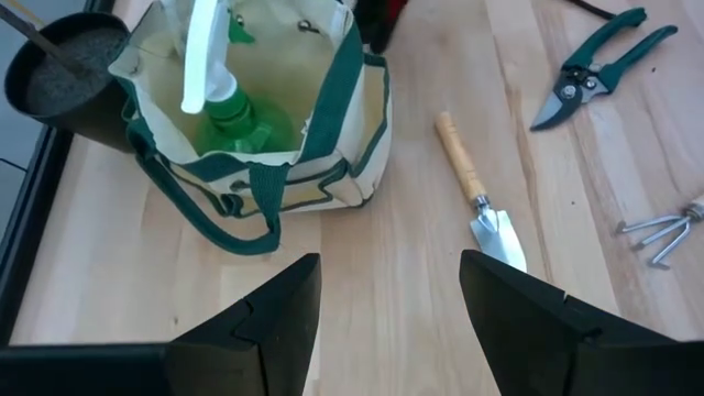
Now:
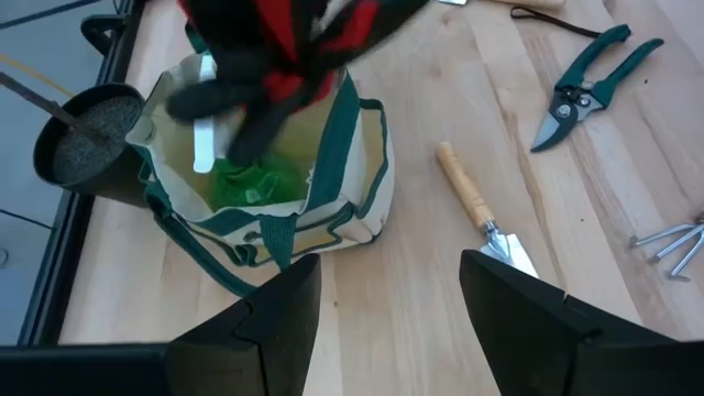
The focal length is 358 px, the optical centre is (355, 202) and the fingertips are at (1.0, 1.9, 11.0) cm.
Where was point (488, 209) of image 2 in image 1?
[482, 183]
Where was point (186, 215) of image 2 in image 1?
[171, 155]
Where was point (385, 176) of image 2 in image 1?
[383, 137]
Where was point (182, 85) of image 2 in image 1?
[174, 17]
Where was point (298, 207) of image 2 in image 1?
[291, 157]
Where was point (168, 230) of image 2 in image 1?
[151, 173]
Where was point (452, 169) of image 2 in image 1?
[449, 140]
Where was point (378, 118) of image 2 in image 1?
[382, 76]
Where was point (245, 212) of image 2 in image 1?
[234, 158]
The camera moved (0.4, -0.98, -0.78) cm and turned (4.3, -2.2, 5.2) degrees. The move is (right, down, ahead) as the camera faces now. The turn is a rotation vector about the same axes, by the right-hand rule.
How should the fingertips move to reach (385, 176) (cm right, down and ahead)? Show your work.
In image 1: (383, 137)
Lens distortion: small
Corrected for the turn = (383, 137) rotated by (-4.3, 2.2, -5.2) degrees = (392, 161)
Parallax in y = 161 − 176 = -15 px
Pixels from centre = 161 − 202 = -41 px
Depth = (focal length × move down − pixels from centre × move ahead) ÷ parallax = (358 × (-0.98) − (-41) × (-0.78)) ÷ (-15) = (-350.84 − 31.98) ÷ (-15) = -382.82 ÷ (-15) = 25.5 cm
Right of the camera = (x − centre x) × depth ÷ focal length = (385 − 355) × 25.5 ÷ 358 = 2.1 cm
Down from the camera = (y − centre y) × depth ÷ focal length = (176 − 202) × 25.5 ÷ 358 = -1.9 cm
From the fingertips = (right, down, depth) − fingertips = (2.1, -1.9, 25.5) − (1.0, 1.9, 11.0) = (1.1, -3.8, 14.5) cm
Would closing now pinch that exact spot? no
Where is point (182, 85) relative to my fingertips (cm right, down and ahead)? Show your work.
In image 1: (174, 17)
Lens distortion: small, but the shift is too small to rely on once the turn is undone
Depth by eye ≈ 28.0 cm
Right of the camera ≈ -13.7 cm
Down from the camera ≈ -9.3 cm
From the fingertips = (right, down, depth) − fingertips = (-13.7, -9.3, 28.0) − (1.0, 1.9, 11.0) = (-14.7, -11.2, 17.0) cm
Would closing now pinch that exact spot? no
